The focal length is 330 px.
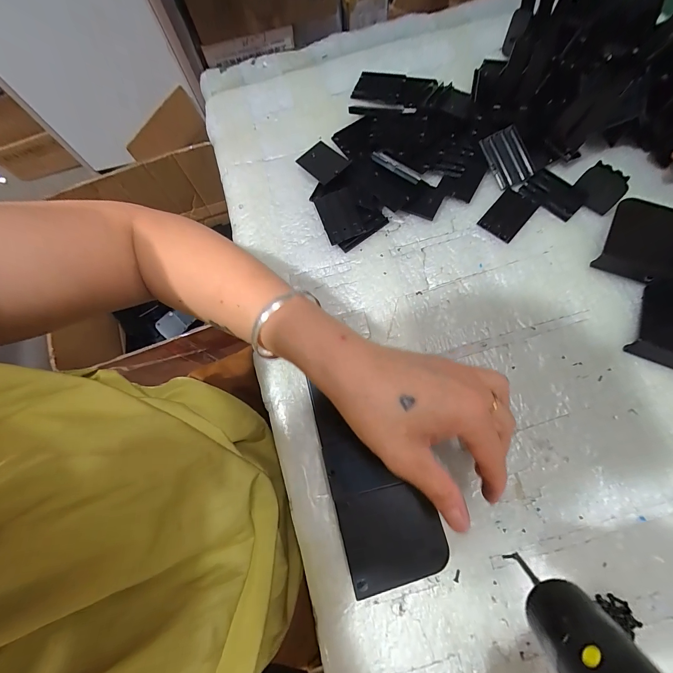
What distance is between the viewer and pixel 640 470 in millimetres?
250

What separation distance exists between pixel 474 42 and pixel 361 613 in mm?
571

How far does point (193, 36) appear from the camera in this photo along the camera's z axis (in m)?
1.20

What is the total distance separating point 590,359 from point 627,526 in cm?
12.6

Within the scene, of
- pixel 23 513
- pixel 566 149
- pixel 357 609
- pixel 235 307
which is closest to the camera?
pixel 23 513

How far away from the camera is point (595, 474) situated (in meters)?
0.25

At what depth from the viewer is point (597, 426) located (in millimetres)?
260

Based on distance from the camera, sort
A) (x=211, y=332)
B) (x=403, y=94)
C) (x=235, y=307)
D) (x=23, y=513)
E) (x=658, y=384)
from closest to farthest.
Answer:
(x=23, y=513) < (x=235, y=307) < (x=658, y=384) < (x=403, y=94) < (x=211, y=332)

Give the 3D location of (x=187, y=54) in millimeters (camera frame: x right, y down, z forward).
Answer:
(-526, -996, 1150)

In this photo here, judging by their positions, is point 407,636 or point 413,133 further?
point 413,133

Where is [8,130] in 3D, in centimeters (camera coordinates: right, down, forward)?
(-113.6, -71.4, 112.8)

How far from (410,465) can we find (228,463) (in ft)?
0.47

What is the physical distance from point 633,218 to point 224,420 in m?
0.45

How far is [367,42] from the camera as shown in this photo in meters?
0.38

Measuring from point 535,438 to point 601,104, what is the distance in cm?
30.4

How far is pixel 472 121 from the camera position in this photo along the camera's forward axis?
340mm

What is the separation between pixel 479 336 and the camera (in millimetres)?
287

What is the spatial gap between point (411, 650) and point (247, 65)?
0.60 meters

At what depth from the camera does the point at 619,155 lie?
1.075ft

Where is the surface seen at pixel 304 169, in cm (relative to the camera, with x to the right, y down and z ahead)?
(-3.4, -17.5, 34.3)

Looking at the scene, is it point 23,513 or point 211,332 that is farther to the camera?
point 211,332

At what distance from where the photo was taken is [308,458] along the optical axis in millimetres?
268

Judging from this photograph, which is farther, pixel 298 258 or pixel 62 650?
pixel 298 258
